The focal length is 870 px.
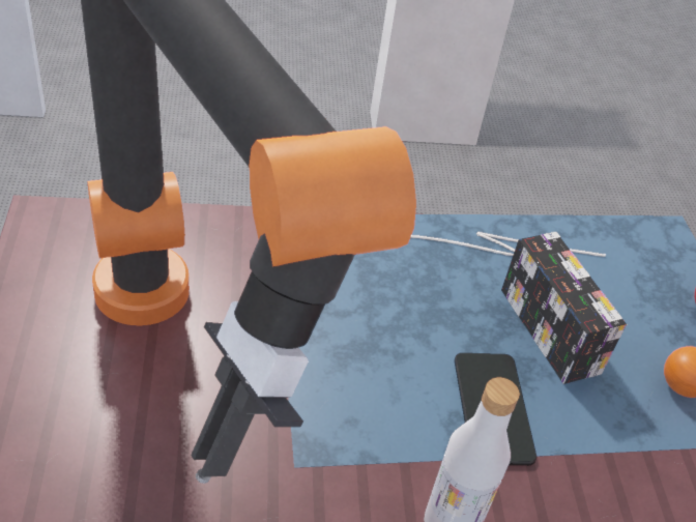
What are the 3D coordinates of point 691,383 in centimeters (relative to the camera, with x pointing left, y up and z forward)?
(-41.7, -14.9, 105.0)

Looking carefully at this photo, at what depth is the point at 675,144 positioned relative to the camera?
263.6 cm

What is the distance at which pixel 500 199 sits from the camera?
2.35 m

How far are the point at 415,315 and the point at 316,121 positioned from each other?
551 millimetres

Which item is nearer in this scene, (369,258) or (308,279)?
(308,279)

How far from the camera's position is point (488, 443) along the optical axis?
79.5cm

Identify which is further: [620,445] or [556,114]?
[556,114]

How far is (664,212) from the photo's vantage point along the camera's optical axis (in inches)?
94.16

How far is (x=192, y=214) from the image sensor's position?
1.22 m

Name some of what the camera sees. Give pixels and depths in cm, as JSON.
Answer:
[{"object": "box", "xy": [561, 308], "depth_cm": 105.1}, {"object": "bottle", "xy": [474, 459], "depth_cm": 80.5}]

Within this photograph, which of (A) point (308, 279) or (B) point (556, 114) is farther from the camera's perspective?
(B) point (556, 114)

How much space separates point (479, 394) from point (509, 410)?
28.1 cm

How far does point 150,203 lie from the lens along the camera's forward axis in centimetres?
97.8

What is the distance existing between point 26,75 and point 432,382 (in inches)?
65.44

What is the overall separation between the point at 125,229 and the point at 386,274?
0.37 metres

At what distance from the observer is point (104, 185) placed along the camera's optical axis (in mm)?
971

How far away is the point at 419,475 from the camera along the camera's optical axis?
37.99 inches

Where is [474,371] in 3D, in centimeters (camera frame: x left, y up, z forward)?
(-15.6, -13.5, 106.8)
